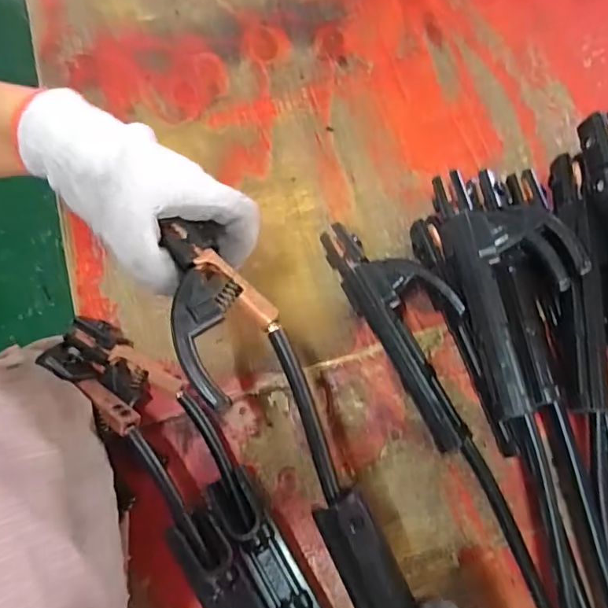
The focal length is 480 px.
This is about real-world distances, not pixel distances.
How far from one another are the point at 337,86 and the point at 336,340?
0.251m

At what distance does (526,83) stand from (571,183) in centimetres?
15.4

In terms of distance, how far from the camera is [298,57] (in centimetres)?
47.4

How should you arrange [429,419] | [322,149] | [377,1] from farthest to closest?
1. [377,1]
2. [322,149]
3. [429,419]

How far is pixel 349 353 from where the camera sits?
1.288 ft

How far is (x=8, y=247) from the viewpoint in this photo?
1406mm

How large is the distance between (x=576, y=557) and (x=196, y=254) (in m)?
0.340

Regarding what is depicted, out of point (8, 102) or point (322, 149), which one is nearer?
point (8, 102)

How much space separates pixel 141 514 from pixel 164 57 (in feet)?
1.374

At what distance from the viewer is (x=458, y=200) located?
0.373 meters

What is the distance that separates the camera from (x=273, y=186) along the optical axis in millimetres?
441

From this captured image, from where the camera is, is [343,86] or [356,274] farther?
[343,86]

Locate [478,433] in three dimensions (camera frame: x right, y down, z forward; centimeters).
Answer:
(13.8, 10.1, 36.5)

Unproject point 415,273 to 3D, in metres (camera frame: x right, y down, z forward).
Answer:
(0.088, -0.024, 0.368)

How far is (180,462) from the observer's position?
380 mm

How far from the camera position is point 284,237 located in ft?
1.389

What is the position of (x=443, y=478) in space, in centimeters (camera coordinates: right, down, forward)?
(10.8, 13.4, 36.0)

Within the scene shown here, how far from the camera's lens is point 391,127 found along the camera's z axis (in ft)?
1.469

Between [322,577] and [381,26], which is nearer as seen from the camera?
[322,577]

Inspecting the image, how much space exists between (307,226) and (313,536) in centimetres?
25.0

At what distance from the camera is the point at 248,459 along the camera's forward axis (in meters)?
0.376

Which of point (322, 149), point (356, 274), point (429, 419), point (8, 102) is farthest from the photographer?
point (322, 149)

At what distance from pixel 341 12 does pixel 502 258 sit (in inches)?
12.68
